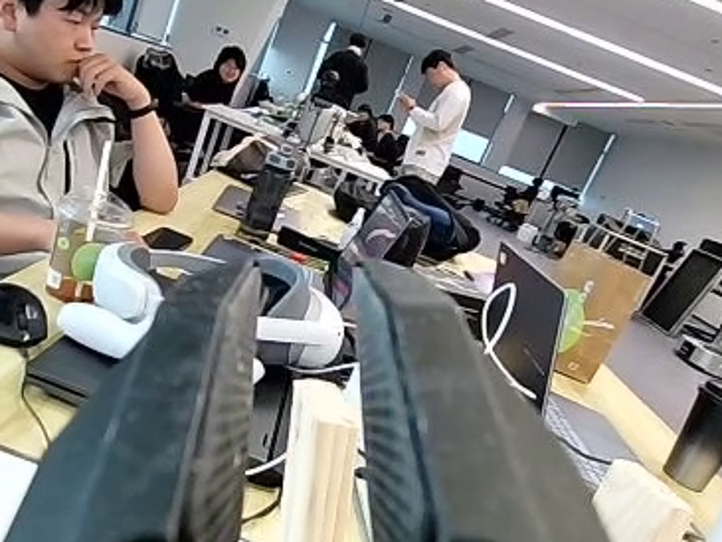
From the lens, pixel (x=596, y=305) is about 1.344 m away.
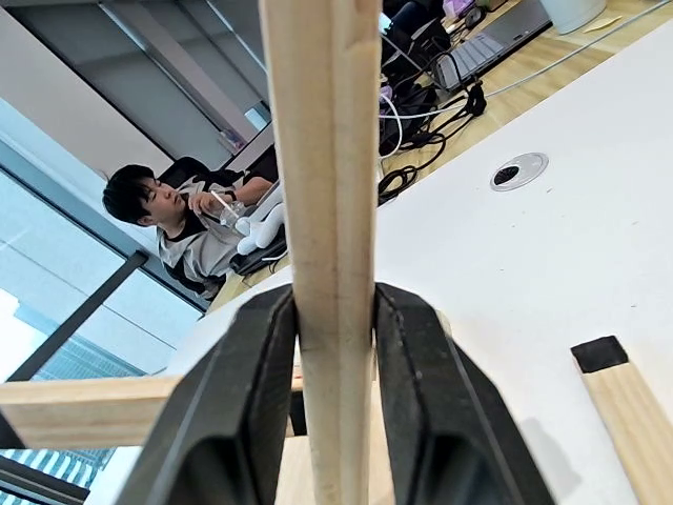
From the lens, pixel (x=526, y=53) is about 0.568 m away.
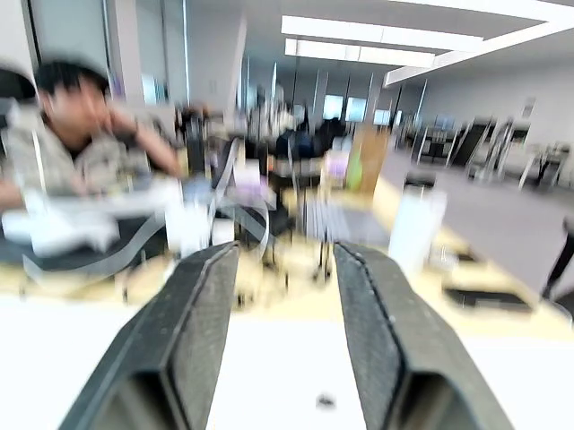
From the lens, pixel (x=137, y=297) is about 0.432 m away.
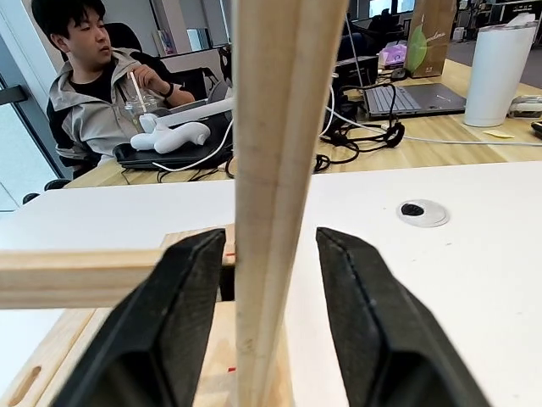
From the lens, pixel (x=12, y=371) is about 0.225 m away.
